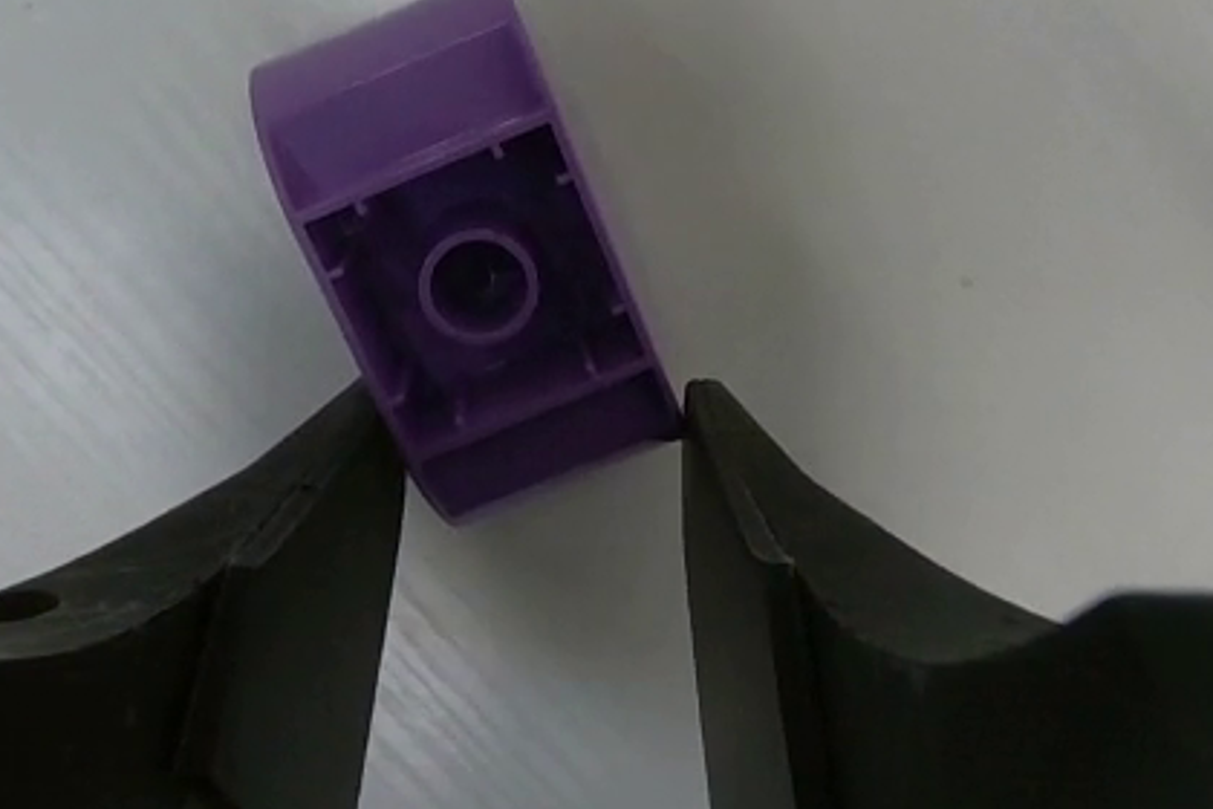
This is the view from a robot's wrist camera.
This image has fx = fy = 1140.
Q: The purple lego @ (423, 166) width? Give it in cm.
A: About 3.1 centimetres.
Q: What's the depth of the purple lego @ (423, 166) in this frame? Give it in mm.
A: 120 millimetres or so.
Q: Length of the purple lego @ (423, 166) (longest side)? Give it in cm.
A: I'd put the purple lego @ (423, 166) at 5.7 centimetres.
